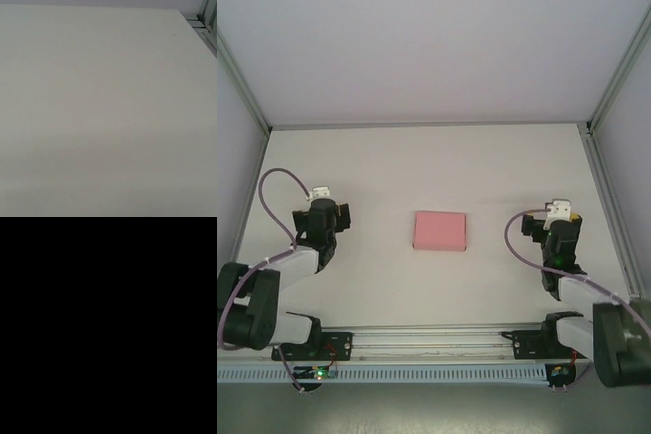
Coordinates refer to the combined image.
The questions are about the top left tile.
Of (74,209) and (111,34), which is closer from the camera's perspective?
(74,209)

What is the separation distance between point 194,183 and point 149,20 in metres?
0.301

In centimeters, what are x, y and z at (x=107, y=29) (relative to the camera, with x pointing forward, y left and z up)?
(40.9, 0.1, 11.6)

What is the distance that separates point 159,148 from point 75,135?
0.261ft

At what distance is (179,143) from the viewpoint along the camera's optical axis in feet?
0.842

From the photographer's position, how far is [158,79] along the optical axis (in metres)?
0.327

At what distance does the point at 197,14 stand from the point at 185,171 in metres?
0.402

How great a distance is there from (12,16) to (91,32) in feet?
0.409

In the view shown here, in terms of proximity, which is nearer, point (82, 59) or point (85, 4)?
point (82, 59)

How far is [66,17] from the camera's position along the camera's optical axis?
0.426 meters

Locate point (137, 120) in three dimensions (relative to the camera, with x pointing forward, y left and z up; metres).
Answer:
(0.274, -0.029, -0.012)

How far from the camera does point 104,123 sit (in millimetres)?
267

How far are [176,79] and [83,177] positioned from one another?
17.6cm

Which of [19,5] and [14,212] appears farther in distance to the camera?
[19,5]

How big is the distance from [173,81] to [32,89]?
0.541 feet

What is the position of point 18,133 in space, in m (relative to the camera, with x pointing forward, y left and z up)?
(0.248, 0.083, -0.023)

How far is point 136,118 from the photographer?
27.7 cm

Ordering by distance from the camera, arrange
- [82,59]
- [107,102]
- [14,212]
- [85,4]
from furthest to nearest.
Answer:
[85,4] > [82,59] > [107,102] > [14,212]

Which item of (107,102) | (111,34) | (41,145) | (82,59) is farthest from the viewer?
(111,34)

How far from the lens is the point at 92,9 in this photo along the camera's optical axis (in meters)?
0.457

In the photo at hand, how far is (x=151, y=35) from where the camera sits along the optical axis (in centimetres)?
40.8

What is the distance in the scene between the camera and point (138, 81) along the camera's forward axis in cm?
32.3

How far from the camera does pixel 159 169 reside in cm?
23.2
